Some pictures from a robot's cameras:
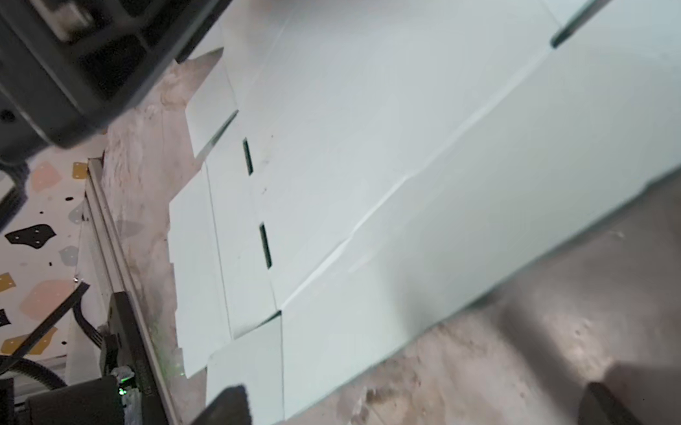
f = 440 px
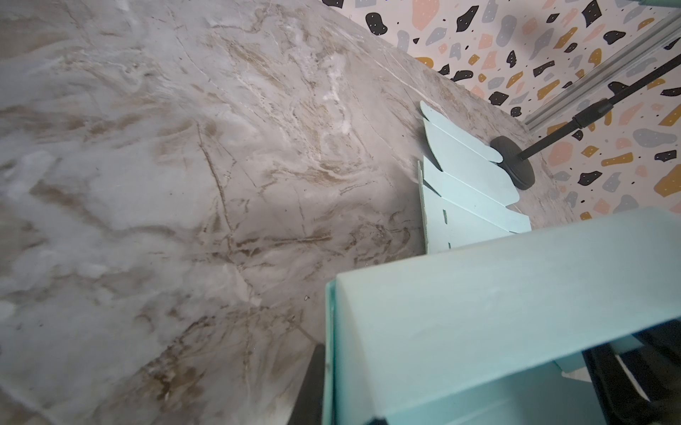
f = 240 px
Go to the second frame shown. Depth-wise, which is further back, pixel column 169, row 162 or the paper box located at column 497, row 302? Pixel column 169, row 162
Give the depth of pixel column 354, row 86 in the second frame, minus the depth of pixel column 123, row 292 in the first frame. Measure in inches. -4.0 inches
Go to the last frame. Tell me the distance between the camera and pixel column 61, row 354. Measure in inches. 4.5 inches
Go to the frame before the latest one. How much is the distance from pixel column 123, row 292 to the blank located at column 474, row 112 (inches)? 15.4 inches
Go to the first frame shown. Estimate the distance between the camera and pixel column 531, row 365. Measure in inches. 4.2 inches
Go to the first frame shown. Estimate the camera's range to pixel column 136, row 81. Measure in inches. 4.2 inches
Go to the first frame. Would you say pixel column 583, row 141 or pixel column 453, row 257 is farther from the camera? Pixel column 453, row 257
